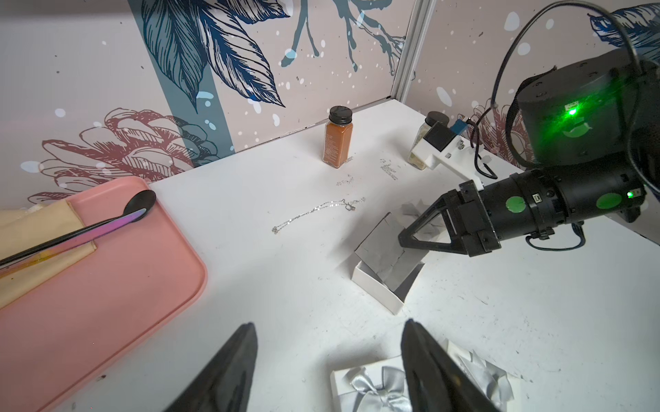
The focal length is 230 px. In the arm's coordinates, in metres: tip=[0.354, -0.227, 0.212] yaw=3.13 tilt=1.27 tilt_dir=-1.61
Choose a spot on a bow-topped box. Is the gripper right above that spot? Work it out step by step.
Bow-topped box: pixel (370, 388)
Spot straight below the gripper: (310, 406)
Error right in the image ≈ 0.052 m
Error up in the image ≈ 0.008 m
Image right, in the arm's axes = (cos(yaw), sin(yaw)) = (cos(3.13), sin(3.13)) = (-1.000, 0.012)
Image up, in the arm's axes = (-sin(yaw), cos(yaw)) = (-0.012, -1.000)
Move = error right × image right + error up × image up = 0.052 × (-1.000, 0.012) + 0.008 × (-0.012, -1.000) = (-0.052, -0.007) m
New position = tip + move = (0.354, -0.227) + (-0.052, -0.007) = (0.302, -0.234) m
Distance to move = √((-0.052)² + (-0.007)²) = 0.052 m
Lined up (within 0.02 m)? 0.052 ≥ 0.02, so no
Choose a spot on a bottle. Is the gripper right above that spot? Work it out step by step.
Bottle: pixel (340, 126)
Spot straight below the gripper: (310, 406)
Error right in the image ≈ 0.032 m
Error up in the image ≈ 0.359 m
Image right, in the arm's axes = (cos(yaw), sin(yaw)) = (cos(3.13), sin(3.13)) = (-1.000, 0.012)
Image up, in the arm's axes = (-sin(yaw), cos(yaw)) = (-0.012, -1.000)
Move = error right × image right + error up × image up = 0.032 × (-1.000, 0.012) + 0.359 × (-0.012, -1.000) = (-0.036, -0.359) m
New position = tip + move = (0.354, -0.227) + (-0.036, -0.359) = (0.318, -0.586) m
Distance to move = √((-0.036)² + (-0.359)²) = 0.361 m
Lined up (within 0.02 m)? 0.361 ≥ 0.02, so no
